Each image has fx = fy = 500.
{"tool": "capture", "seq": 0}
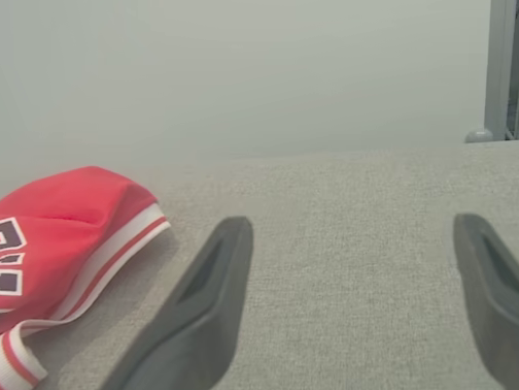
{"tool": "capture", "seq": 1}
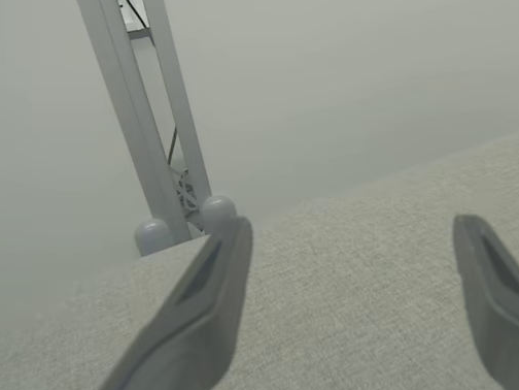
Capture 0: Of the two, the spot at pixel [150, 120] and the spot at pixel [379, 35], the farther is the spot at pixel [150, 120].
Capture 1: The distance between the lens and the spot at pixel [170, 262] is 31.4 centimetres.
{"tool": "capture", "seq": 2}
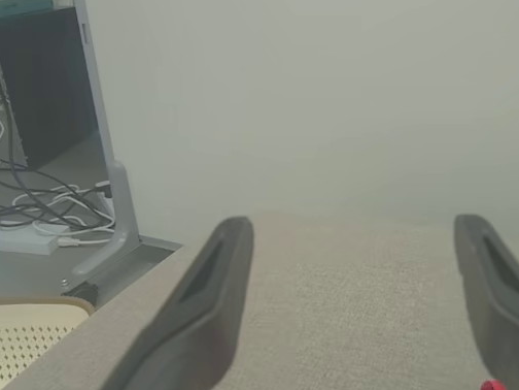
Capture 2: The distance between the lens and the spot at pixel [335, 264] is 43.5 centimetres.
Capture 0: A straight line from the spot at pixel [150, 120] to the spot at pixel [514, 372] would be 74.2 centimetres long.
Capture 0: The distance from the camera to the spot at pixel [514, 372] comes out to 6.9 centimetres.
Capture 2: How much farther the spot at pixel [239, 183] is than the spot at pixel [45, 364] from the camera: 56.7 centimetres.
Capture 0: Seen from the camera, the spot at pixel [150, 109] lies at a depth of 76.4 centimetres.
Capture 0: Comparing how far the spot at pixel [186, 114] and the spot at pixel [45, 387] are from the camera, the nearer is the spot at pixel [45, 387].
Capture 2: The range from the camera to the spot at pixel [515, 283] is 7.9 centimetres.
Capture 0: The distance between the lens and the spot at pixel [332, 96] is 68.6 centimetres.
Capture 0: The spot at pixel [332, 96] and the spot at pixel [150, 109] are 26.3 centimetres apart.
